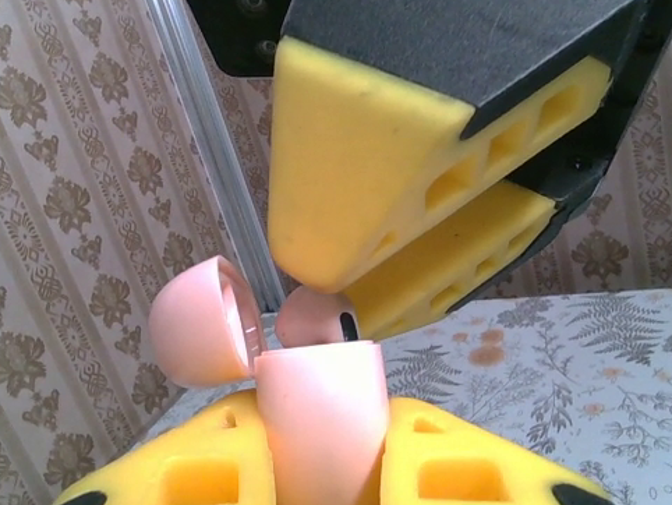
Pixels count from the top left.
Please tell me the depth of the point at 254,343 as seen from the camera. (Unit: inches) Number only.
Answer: 3.7
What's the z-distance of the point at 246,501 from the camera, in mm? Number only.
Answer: 62
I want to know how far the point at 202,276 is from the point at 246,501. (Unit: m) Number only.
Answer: 0.034
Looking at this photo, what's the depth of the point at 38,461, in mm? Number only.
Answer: 600
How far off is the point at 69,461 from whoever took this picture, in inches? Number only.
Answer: 24.9
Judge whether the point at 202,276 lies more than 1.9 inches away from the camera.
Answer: Yep
